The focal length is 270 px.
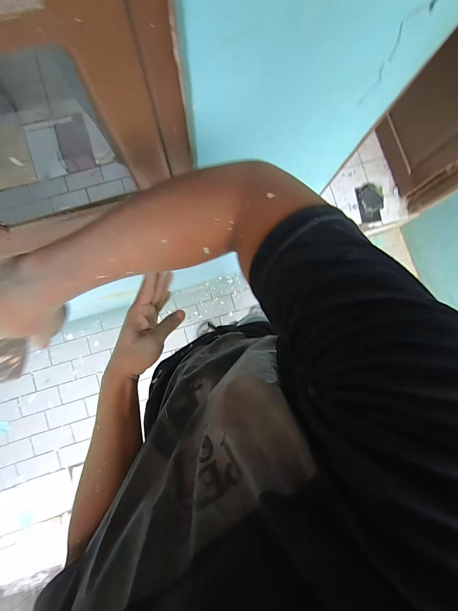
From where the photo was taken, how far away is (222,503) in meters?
0.180

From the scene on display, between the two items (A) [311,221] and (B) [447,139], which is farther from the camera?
(B) [447,139]

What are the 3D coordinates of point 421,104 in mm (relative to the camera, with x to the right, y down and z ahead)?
(866, -901, 1214)

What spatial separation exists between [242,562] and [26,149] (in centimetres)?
195.2

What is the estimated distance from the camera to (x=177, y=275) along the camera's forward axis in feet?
4.869

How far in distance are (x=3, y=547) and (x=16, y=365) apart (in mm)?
1623

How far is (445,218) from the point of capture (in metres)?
1.275

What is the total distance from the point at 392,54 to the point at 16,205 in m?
1.792

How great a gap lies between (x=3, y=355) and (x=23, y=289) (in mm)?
152

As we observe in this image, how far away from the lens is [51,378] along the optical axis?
4.602 feet

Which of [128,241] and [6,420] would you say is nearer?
[128,241]

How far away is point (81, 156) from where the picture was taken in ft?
4.996

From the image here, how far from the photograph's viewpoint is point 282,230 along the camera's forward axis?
0.203 meters

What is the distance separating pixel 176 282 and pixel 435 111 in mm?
1414

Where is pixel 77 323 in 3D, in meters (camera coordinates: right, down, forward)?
(-0.779, 0.092, 1.393)

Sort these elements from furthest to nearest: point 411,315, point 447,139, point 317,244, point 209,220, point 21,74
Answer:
1. point 21,74
2. point 447,139
3. point 209,220
4. point 317,244
5. point 411,315

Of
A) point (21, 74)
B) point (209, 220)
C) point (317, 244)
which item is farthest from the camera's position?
point (21, 74)

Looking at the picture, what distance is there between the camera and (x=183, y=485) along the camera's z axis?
218 mm

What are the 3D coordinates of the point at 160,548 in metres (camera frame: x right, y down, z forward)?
(-0.047, 0.166, 0.185)

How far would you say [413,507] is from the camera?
116 millimetres

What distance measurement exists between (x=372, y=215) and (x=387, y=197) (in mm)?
141

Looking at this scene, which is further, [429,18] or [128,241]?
[429,18]

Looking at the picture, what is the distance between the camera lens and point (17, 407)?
1.357 meters
